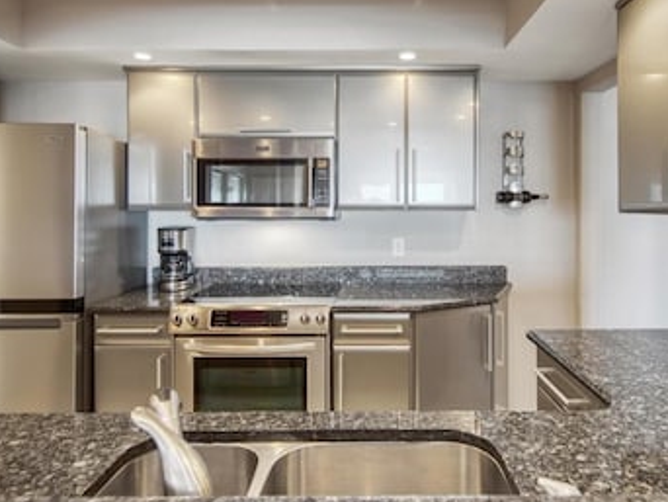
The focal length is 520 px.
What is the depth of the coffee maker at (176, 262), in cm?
317.4
